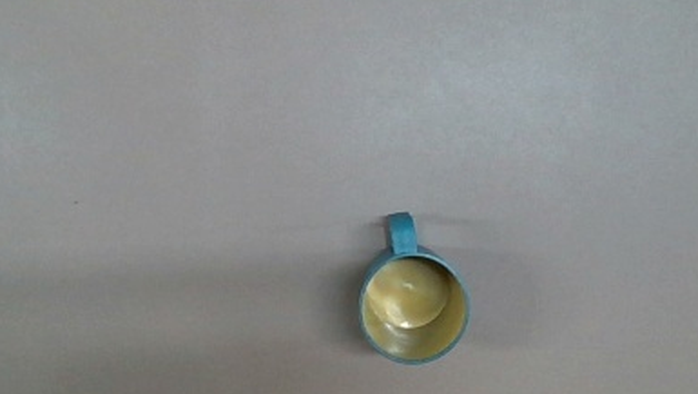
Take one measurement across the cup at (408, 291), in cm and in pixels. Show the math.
Physical size ≈ 8.8 cm
Endpoints: (363, 329), (445, 262)
Size in pixels = √((445 − 363)² + (329 − 262)²) = 106 px
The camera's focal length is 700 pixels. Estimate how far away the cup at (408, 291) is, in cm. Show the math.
Depth = focal length × physical size / size in pixels = 700 × 8.8 / 106 = 58.1 cm
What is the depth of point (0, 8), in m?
0.584
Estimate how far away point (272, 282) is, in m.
0.608
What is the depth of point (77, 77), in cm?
59.0
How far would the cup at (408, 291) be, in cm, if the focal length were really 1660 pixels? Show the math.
Depth = focal length × physical size / size in pixels = 1660 × 8.8 / 106 = 137.8 cm
